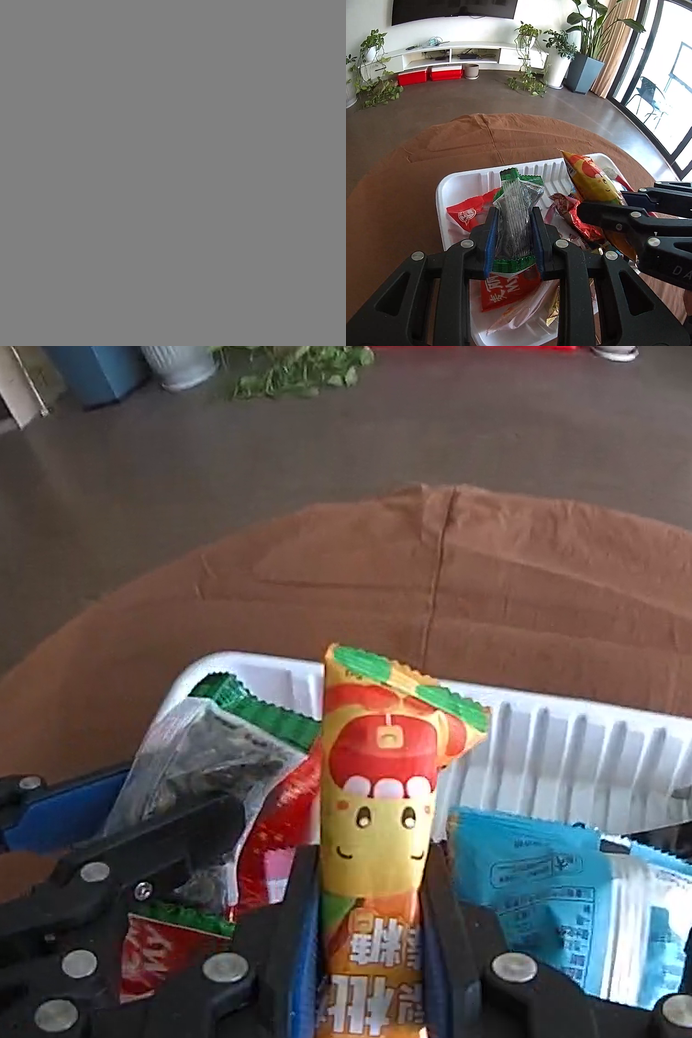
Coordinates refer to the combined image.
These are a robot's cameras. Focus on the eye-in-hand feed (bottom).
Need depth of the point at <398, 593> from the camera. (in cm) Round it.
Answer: 28 centimetres
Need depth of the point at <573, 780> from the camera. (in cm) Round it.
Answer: 20 centimetres
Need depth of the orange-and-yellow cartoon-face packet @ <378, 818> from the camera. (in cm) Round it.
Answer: 10 centimetres
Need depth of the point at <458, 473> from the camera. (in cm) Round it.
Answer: 114 centimetres
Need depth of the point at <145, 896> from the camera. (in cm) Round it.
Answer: 12 centimetres
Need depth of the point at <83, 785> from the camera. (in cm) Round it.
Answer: 15 centimetres
